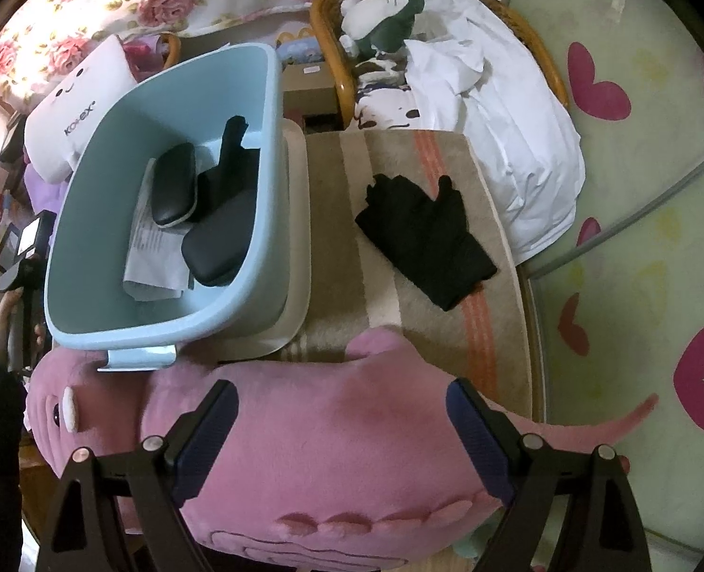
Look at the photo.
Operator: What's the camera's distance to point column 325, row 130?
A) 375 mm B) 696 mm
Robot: B
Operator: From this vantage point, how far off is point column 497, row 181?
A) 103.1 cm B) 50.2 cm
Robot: B
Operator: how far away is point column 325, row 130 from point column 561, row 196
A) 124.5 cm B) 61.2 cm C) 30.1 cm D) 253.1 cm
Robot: B
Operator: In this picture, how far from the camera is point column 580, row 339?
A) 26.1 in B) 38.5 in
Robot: A
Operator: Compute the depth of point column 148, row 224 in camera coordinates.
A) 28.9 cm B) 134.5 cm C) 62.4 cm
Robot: A
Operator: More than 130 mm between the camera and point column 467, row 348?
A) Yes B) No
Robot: A
